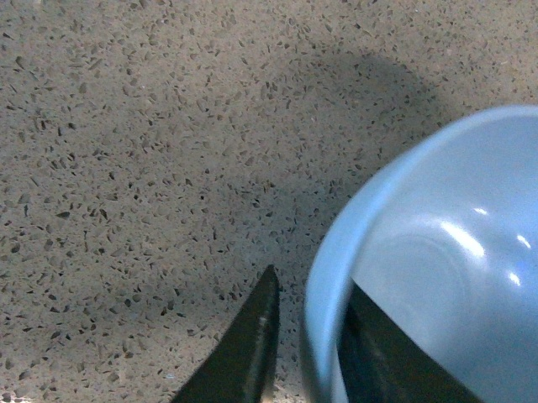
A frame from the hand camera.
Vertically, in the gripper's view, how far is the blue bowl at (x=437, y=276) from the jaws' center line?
0.022 m down
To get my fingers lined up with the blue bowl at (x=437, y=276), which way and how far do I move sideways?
0.059 m to the right
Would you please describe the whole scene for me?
A smooth, light blue bowl sits on a grey-brown speckled surface and casts a soft shadow on it. Dark gripper fingers reach in from the bottom edge, on either side of the bowl's rim. The rest of the surface in view is clear.
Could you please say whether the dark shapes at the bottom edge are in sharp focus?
No, they are blurry.
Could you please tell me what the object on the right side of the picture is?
It is a light blue bowl, partly cut off by the edge of the picture.
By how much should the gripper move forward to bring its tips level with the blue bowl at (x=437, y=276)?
0.025 m
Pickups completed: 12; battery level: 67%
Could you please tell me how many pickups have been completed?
12 pickups have been completed.
